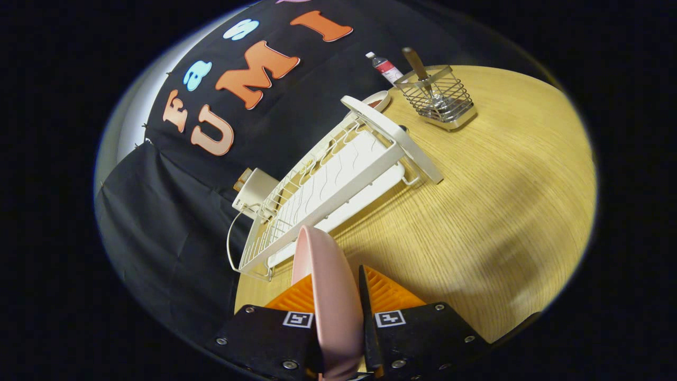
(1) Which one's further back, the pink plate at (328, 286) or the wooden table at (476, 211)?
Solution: The wooden table
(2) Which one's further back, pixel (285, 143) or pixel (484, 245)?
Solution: Pixel (285, 143)
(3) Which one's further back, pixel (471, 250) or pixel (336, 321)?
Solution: Pixel (471, 250)
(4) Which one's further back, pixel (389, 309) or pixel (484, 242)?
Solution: Pixel (484, 242)
